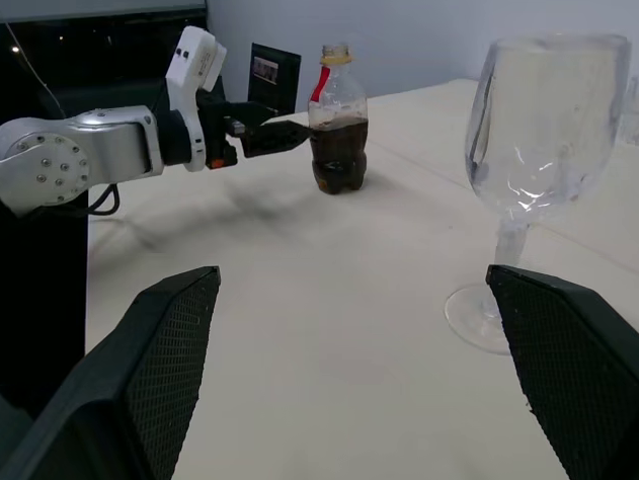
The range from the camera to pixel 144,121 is 32.3 cm.
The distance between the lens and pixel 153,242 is 39.0 cm.
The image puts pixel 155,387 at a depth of 6.4 cm.
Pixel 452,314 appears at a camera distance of 28.4 cm.
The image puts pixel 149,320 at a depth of 6.8 cm.
